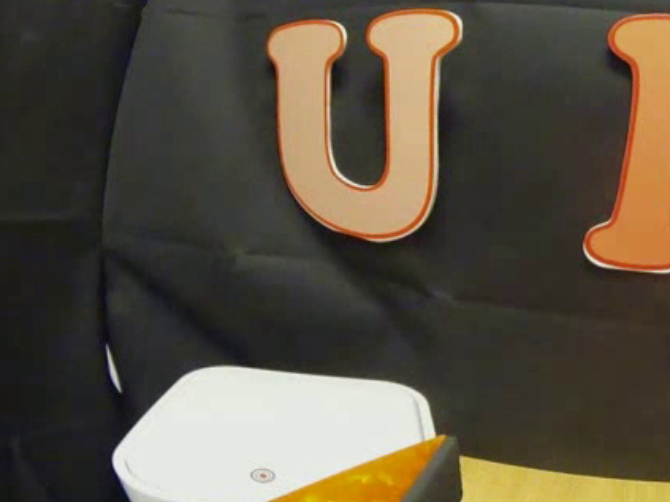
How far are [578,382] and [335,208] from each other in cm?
42.6

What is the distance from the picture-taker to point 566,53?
48.8 centimetres

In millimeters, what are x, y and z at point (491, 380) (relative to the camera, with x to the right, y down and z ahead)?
(203, 206, 659)

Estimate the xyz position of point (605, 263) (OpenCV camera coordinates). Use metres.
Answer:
(0.305, 0.020, 0.516)

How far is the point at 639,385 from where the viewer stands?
535 mm

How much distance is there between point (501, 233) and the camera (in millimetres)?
587

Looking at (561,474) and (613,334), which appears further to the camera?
(561,474)

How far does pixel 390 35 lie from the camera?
59.6 centimetres

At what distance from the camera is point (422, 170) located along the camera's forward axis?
620 mm

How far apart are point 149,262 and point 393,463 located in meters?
0.812

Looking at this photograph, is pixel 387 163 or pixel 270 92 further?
pixel 270 92

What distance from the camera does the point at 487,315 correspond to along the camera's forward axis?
0.631 meters

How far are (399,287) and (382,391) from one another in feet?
0.877

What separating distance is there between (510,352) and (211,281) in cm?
49.7

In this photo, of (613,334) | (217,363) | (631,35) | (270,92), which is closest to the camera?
(631,35)

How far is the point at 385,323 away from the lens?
737mm

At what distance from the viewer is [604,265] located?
0.518 meters

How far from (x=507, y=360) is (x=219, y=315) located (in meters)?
0.485

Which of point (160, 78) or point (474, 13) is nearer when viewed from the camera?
point (474, 13)

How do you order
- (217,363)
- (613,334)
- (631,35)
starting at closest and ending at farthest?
(631,35) → (613,334) → (217,363)

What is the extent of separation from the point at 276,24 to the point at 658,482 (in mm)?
995

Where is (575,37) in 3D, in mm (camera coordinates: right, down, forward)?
(254, -279, 478)

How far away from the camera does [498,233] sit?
58.9cm
